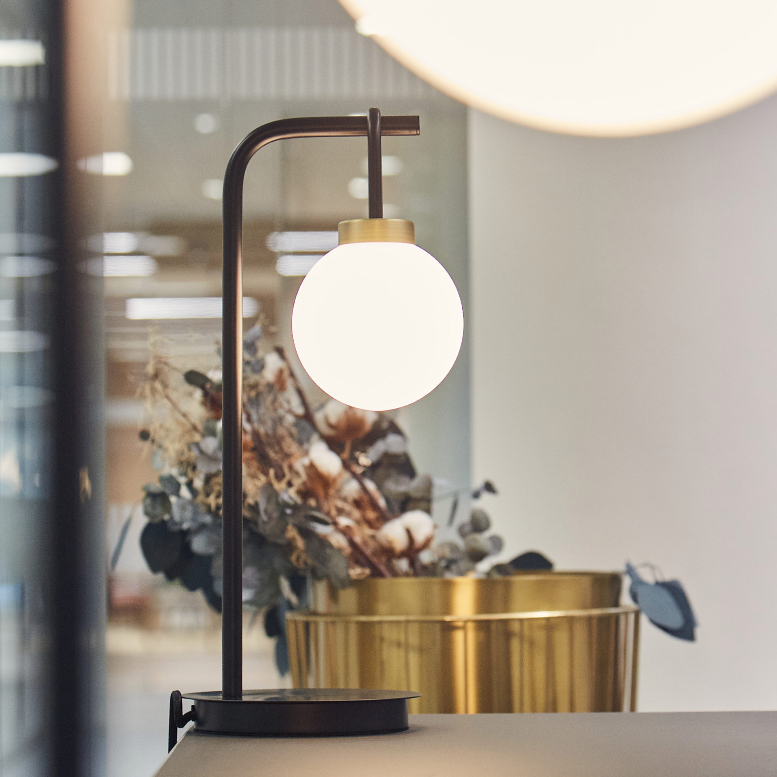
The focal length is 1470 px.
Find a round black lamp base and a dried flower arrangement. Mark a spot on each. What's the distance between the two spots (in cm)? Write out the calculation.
Round black lamp base: pixel (303, 712), depth ≈ 116.8 cm
Dried flower arrangement: pixel (290, 490), depth ≈ 163.5 cm
Offset across the image ≈ 15.0 cm
Depth offset = 163.5 - 116.8 = 46.7 cm
Straight-line distance = √(offset across the image² + depth offset²) = √(15.0² + 46.7²) = 49.0 cm
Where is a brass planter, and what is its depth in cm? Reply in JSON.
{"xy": [473, 643], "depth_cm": 155.8}
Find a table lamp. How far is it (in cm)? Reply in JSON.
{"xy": [350, 369], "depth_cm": 115.7}
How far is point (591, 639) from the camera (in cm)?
158.8
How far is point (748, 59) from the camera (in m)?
2.06
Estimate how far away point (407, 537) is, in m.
1.64
